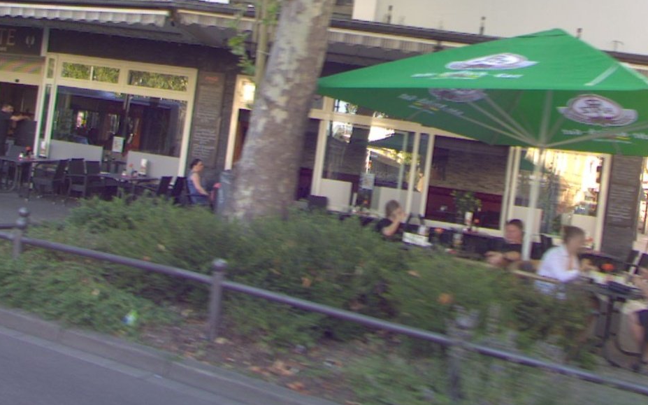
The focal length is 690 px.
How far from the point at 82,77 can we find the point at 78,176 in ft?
9.30

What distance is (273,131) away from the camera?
23.2 feet

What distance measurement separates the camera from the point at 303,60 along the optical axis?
7058mm

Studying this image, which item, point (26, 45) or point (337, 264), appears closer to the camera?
point (337, 264)

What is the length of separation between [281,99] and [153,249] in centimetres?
209

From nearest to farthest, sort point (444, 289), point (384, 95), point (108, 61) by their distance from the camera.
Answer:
point (444, 289), point (384, 95), point (108, 61)

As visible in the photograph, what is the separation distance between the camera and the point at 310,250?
19.6 ft

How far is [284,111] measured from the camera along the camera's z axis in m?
7.10

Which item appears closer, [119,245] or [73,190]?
[119,245]

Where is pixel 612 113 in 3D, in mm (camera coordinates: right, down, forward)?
(3546, -1053, 8322)

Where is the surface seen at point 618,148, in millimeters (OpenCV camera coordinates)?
(3885, -682, 8942)

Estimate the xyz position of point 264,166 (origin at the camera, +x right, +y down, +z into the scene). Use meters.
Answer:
(-0.60, -0.36, 7.09)

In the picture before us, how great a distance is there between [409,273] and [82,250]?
3035 millimetres

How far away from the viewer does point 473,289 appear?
4.96 metres

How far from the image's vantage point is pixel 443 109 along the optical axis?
9.03 metres

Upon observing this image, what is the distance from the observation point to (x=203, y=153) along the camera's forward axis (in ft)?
46.3

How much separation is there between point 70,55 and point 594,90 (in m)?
12.4

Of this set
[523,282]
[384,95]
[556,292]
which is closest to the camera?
[523,282]

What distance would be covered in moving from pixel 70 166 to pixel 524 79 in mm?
10150

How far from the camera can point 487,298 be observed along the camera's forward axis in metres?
5.07

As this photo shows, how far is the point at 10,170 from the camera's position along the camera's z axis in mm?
14642

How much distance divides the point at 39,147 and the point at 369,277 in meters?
11.5
